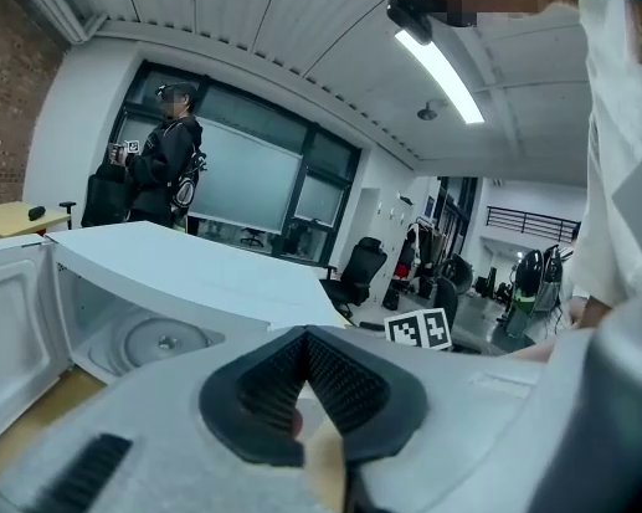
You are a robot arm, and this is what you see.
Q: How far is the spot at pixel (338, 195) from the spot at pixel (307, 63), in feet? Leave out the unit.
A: 6
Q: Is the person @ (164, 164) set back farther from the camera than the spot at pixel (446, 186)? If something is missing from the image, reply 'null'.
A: No.
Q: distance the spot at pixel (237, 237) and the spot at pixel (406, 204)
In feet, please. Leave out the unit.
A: 9
